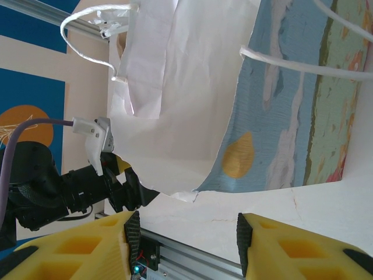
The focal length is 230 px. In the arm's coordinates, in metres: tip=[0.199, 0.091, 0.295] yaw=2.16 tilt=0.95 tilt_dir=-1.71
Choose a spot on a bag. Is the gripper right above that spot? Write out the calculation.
Bag: at (174, 87)
Where the gripper would land: (350, 183)
Error right in the picture: about -0.113 m
Error up in the picture: about 0.104 m
Picture right, in the arm's axes = (cos(yaw), sin(yaw)) = (cos(2.16), sin(2.16)) = (-0.556, 0.831)
Picture up, in the arm's axes = (-sin(yaw), cos(yaw)) = (-0.831, -0.556)
Move = error right * picture right + error up * picture up = -0.113 * (-0.556, 0.831) + 0.104 * (-0.831, -0.556) = (-0.024, -0.152) m
Goal = tip + move = (0.199, 0.091) + (-0.024, -0.152) = (0.175, -0.061) m
Distance to move = sqrt((-0.024)^2 + (-0.152)^2) = 0.154 m
Lined up (within 0.02 m)? 0.154 >= 0.02, so no
